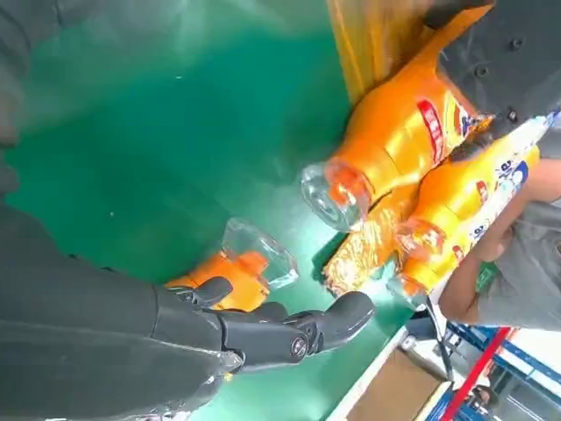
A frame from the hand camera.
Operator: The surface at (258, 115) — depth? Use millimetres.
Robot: 257 millimetres
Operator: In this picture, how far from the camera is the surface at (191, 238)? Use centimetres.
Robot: 27.1 centimetres
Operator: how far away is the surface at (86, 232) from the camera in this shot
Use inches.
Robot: 8.3 inches
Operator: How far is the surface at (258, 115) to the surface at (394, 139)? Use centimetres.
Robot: 10.5 centimetres
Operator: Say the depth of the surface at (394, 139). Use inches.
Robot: 11.3 inches
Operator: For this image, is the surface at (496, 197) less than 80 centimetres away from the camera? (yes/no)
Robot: yes
